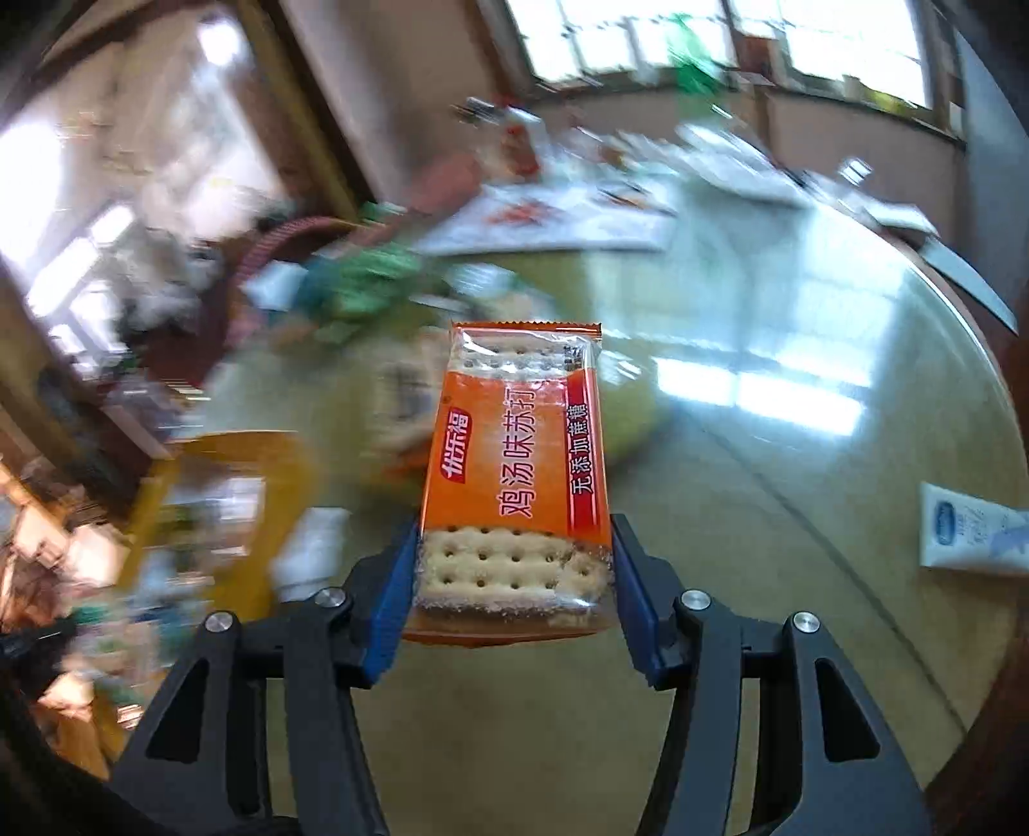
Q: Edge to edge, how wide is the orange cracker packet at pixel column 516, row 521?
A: 4.9 cm or so.
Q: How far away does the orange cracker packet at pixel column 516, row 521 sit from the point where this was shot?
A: 10.0 cm, roughly.
